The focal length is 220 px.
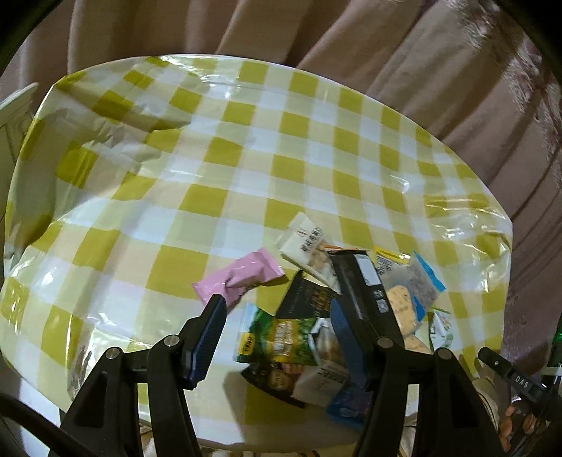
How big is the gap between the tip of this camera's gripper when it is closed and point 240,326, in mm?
78

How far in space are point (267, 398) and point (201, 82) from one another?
53.1cm

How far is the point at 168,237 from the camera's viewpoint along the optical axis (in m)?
0.224

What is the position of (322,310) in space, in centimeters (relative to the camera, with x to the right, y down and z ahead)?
(4.4, 6.8, 20.4)

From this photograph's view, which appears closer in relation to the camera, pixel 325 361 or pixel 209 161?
pixel 325 361

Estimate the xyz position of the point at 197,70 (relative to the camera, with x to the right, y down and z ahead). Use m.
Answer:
(-0.172, -0.368, 0.334)

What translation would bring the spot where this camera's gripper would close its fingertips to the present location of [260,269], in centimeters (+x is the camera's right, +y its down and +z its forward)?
(-1.6, -0.9, 7.4)

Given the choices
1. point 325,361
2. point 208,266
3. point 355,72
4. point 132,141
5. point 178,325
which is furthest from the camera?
point 355,72

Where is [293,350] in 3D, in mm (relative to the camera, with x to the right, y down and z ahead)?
(12, 83, 152)

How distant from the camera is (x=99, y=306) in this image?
0.152m

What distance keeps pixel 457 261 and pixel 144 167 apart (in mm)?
591

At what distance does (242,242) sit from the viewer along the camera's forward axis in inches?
9.78

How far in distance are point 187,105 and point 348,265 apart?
1.296ft

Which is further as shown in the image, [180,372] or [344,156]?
[344,156]

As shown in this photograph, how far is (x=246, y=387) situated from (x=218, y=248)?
0.147m

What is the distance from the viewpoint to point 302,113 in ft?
1.268

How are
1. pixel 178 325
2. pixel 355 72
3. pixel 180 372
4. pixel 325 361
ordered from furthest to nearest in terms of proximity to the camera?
pixel 355 72 → pixel 178 325 → pixel 325 361 → pixel 180 372

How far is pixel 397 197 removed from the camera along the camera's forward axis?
39.5 cm

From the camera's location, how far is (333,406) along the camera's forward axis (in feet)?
0.482

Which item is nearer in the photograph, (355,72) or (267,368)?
(267,368)

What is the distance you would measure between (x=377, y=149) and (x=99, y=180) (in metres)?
0.525

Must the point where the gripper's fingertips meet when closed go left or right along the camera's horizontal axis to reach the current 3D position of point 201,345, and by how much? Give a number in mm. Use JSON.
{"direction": "left", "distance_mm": 30}

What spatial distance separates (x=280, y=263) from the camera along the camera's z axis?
0.244m

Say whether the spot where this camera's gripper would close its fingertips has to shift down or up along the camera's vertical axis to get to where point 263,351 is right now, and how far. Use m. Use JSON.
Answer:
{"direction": "down", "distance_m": 0.050}

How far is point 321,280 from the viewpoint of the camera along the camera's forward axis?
0.235 m

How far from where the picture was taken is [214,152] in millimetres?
329

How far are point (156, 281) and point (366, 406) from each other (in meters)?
0.236
